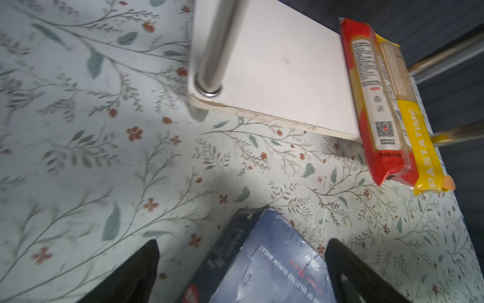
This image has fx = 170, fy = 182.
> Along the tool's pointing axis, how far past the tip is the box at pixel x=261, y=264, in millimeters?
32 millimeters
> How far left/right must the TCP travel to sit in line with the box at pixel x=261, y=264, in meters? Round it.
0.02 meters right
